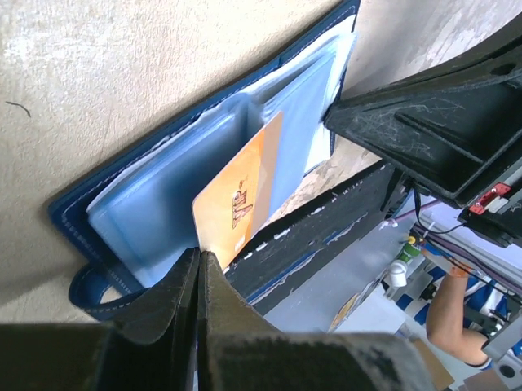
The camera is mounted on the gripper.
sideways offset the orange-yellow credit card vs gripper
Right: 1.4 cm
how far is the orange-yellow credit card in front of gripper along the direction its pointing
1.8 cm
